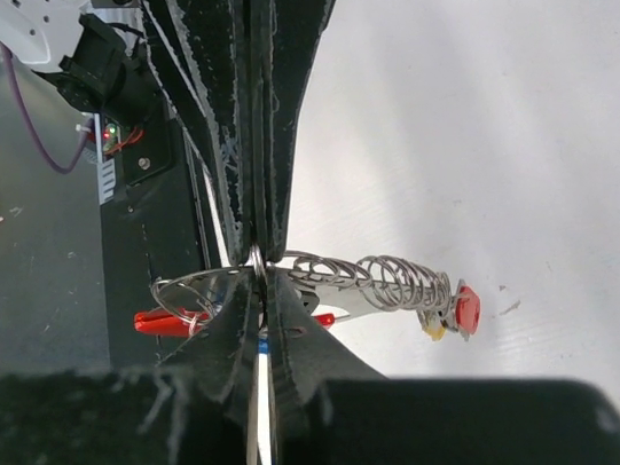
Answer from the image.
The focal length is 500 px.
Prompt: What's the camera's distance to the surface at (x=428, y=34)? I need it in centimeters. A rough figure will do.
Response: The range from the camera to the surface at (x=428, y=34) is 48 centimeters.

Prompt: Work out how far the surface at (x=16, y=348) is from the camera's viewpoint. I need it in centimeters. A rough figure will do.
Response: From the lens, the surface at (x=16, y=348) is about 58 centimeters away.

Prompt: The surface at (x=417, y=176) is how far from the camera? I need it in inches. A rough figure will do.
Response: The distance between the lens and the surface at (x=417, y=176) is 17 inches.

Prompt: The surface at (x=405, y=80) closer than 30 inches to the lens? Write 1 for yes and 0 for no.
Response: 1

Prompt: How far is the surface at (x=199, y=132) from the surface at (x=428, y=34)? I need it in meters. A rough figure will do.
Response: The straight-line distance between the surface at (x=199, y=132) and the surface at (x=428, y=34) is 0.39 meters.

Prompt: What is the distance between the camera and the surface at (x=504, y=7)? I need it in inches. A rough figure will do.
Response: Relative to the camera, the surface at (x=504, y=7) sits at a depth of 18 inches.

